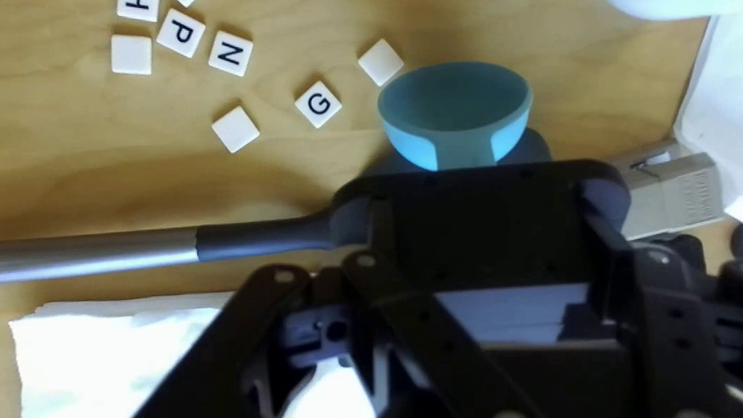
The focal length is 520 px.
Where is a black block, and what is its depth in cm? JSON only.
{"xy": [490, 220], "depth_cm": 14.5}
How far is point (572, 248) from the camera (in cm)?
13.8
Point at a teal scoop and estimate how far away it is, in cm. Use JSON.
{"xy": [454, 113], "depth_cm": 21.0}
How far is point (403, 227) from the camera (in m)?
0.146
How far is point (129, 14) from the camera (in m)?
0.259
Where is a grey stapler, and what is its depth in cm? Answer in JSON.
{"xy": [673, 190], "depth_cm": 25.8}
